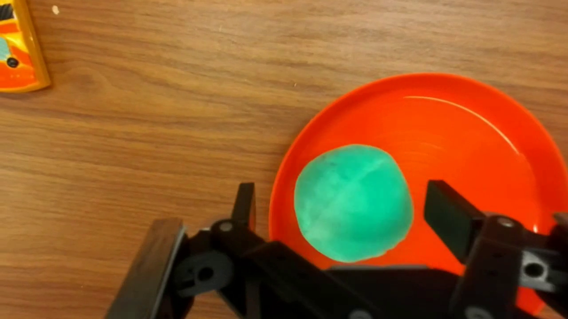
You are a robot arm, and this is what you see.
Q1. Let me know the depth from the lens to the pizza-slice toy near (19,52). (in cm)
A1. 20.8 cm.

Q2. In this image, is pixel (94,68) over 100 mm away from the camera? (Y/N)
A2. Y.

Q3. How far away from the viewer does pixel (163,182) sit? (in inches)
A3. 9.1 in.

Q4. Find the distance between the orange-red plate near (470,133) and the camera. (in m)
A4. 0.223 m.

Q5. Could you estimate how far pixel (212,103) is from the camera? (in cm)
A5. 22.6 cm.

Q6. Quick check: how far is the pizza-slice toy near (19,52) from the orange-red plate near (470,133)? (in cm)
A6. 30.1 cm.

